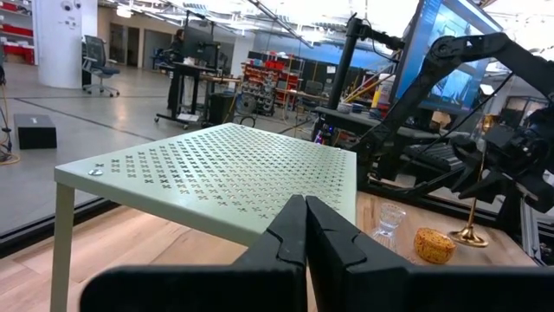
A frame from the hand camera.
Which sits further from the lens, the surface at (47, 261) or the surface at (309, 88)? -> the surface at (309, 88)
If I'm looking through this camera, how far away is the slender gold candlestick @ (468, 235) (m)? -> 0.60 m
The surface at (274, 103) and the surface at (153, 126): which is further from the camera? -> the surface at (274, 103)
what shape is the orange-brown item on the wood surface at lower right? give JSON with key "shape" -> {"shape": "short round cylinder"}
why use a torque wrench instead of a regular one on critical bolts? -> It lets you tighten the bolt to a specified torque, so it's neither too loose nor overtightened.
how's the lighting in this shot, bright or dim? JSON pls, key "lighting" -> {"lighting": "bright"}
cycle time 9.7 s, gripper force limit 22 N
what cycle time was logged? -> The logged cycle time was 9.7 s.
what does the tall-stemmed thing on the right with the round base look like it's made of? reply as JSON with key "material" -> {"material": "brass or gold-coloured metal"}
